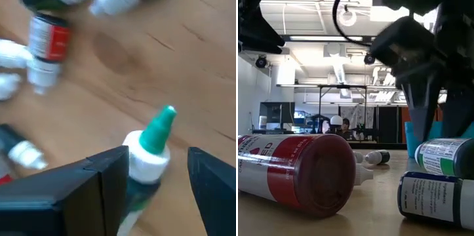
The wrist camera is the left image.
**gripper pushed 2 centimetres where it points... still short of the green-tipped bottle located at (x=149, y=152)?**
no

